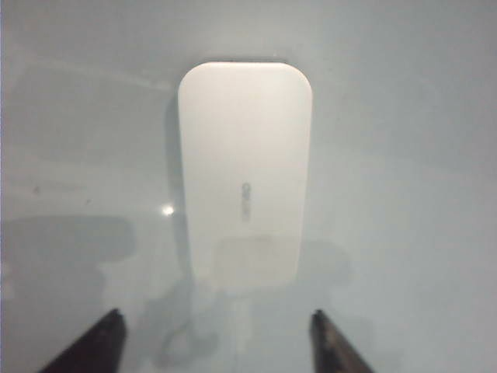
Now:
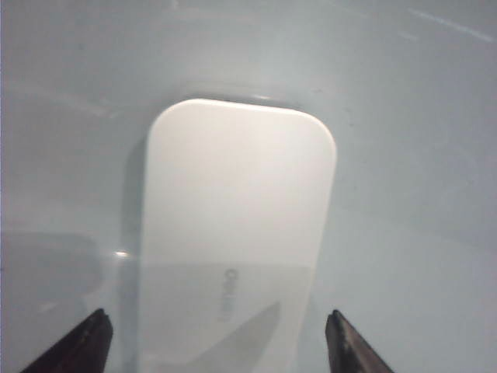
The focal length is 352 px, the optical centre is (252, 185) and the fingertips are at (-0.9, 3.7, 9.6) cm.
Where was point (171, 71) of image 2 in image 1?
[189, 43]
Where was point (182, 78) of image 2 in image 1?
[197, 46]
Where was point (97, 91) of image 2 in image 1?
[138, 67]
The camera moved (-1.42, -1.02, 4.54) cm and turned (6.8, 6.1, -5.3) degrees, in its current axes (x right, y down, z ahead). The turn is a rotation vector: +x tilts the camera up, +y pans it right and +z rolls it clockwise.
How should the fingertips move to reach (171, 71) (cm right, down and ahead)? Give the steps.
In image 1: (189, 43)
Lens distortion: small
With the camera's turn undone = (189, 43) rotated by (-6.8, -6.1, 5.3) degrees = (164, 80)
Parallax in y = 80 - 71 = 9 px, too small to triangulate
Estimated depth ≈ 12.7 cm
Right of the camera = (x - centre x) × depth / focal length = (171 - 252) × 12.7 / 352 = -2.9 cm
Down from the camera = (y - centre y) × depth / focal length = (71 - 185) × 12.7 / 352 = -4.1 cm
Offset = (right, down, depth) - fingertips = (-2.9, -4.1, 12.7) - (-0.9, 3.7, 9.6) = (-2.0, -7.8, 3.1) cm
Between the fingers? no
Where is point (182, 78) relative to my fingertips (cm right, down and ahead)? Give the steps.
In image 1: (197, 46)
Lens distortion: small
With the camera's turn undone = (197, 46) rotated by (-6.8, -6.1, 5.3) degrees = (172, 84)
Parallax in x = 172 - 182 = -10 px
Pixels from centre = 172 - 252 = -80 px
Depth = (focal length × move right - pixels from centre × move ahead) / parallax = (352 × (-1.42) - (-80) × 4.54) / (-10) = (-499.84 - (-363.2)) / (-10) = -136.64 / (-10) = 13.7 cm
Right of the camera = (x - centre x) × depth / focal length = (182 - 252) × 13.7 / 352 = -2.7 cm
Down from the camera = (y - centre y) × depth / focal length = (78 - 185) × 13.7 / 352 = -4.2 cm
Offset = (right, down, depth) - fingertips = (-2.7, -4.2, 13.7) - (-0.9, 3.7, 9.6) = (-1.8, -7.9, 4.1) cm
Between the fingers? no
